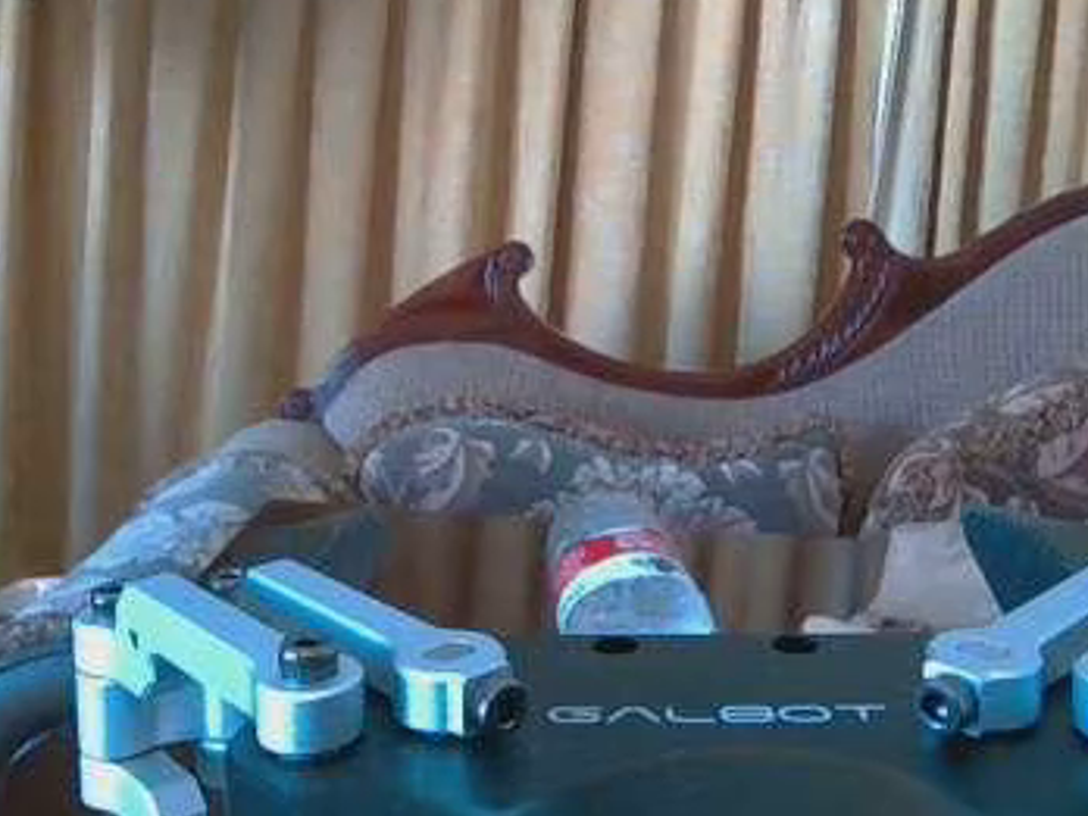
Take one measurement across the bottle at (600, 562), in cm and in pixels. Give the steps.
Physical size ≈ 6.3 cm
Edge pixels: (548, 562), (679, 562)
Size in pixels = 679 - 548 = 131 px
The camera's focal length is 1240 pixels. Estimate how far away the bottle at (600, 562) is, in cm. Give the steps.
Depth = focal length * physical size / size in pixels = 1240 * 6.3 / 131 = 59.6 cm
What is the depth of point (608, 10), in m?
2.455
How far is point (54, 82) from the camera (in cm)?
242.5
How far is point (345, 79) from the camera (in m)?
2.460
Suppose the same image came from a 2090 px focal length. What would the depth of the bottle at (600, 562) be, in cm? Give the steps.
Depth = focal length * physical size / size in pixels = 2090 * 6.3 / 131 = 100.5 cm
